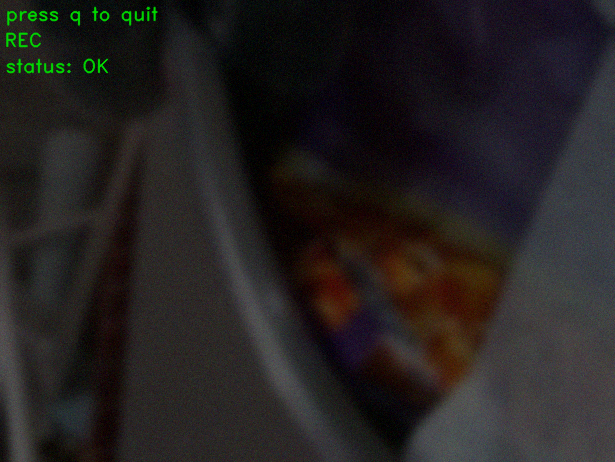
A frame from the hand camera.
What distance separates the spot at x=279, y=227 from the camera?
The picture puts the spot at x=279, y=227 at a depth of 9.9 centimetres.
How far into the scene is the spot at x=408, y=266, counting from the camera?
Relative to the camera, the spot at x=408, y=266 sits at a depth of 9.7 centimetres.
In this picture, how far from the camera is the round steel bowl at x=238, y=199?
The camera depth at the round steel bowl at x=238, y=199 is 8.9 centimetres.
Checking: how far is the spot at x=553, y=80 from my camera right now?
The spot at x=553, y=80 appears at a camera distance of 10.6 centimetres.
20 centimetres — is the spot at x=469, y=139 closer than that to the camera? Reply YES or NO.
YES
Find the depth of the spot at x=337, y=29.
The estimated depth of the spot at x=337, y=29 from the camera is 8.9 centimetres.
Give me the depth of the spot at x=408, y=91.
The camera sees the spot at x=408, y=91 at a depth of 10.5 centimetres.
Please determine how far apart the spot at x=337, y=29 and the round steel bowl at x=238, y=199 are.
A string stretched from the spot at x=337, y=29 to the round steel bowl at x=238, y=199 would measure 2.0 centimetres.
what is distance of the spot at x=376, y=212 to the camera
The camera sees the spot at x=376, y=212 at a depth of 10.0 centimetres.
